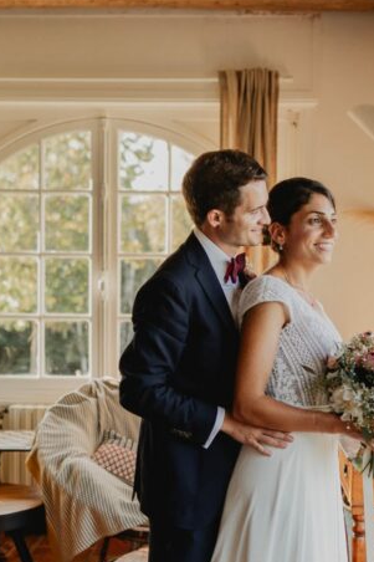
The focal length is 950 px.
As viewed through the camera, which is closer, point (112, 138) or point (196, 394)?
point (196, 394)

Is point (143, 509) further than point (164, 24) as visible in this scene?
No

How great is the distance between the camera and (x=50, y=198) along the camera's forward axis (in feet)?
18.8

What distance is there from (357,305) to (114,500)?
6.36 ft

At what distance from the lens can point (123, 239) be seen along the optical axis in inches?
224

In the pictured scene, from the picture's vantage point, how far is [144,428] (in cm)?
251

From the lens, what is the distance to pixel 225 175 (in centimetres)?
249

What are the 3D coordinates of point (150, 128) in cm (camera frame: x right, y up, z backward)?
(-21, 89, -564)

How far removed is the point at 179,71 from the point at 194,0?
0.49 metres

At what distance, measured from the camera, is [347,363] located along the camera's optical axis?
2.47 meters

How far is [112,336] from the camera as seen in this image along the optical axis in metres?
5.66

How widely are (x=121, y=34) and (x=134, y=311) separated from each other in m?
3.30

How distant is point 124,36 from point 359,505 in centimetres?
304

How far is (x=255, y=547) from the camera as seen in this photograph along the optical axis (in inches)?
96.3

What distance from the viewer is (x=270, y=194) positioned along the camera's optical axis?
277 centimetres

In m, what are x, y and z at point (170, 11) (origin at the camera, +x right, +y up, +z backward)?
(-0.09, 1.53, -5.45)

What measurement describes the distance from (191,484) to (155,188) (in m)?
3.38

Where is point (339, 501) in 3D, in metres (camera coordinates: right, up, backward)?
(0.42, -0.60, -2.58)

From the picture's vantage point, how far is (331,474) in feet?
8.36

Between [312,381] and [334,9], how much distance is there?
3188 mm
